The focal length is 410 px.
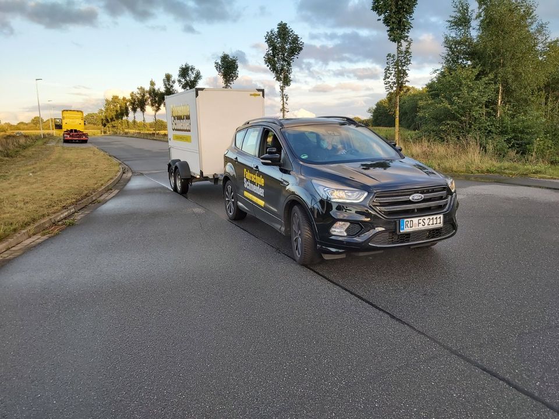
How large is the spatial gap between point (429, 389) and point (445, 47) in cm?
2667

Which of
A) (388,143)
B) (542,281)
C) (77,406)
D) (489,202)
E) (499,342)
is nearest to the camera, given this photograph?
(77,406)

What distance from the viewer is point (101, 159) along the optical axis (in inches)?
910

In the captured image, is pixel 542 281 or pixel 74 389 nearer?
pixel 74 389

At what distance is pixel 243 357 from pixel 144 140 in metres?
51.9

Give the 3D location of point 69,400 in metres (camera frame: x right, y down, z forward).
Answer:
(-1.34, 1.23, 2.61)

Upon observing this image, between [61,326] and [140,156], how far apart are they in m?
23.9

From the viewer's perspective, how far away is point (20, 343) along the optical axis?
3404mm

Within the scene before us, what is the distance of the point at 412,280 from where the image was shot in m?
4.51

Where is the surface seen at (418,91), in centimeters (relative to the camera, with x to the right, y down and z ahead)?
(2261, -1911, 6612)

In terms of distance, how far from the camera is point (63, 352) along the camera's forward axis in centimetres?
321

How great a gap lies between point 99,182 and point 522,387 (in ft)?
44.0

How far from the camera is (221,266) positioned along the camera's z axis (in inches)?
205

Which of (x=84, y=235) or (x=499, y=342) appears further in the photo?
(x=84, y=235)

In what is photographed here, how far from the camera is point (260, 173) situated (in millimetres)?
6238

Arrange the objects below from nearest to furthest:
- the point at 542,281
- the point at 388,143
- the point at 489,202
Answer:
the point at 542,281
the point at 388,143
the point at 489,202

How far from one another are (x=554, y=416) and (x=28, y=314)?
4.33 meters

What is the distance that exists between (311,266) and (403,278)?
1130mm

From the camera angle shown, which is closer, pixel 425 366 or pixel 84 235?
pixel 425 366

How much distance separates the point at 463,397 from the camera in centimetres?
253

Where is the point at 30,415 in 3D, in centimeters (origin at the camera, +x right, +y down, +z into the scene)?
(-152, 126, 249)

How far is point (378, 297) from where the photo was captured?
4105 millimetres

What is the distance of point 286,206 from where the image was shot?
539cm
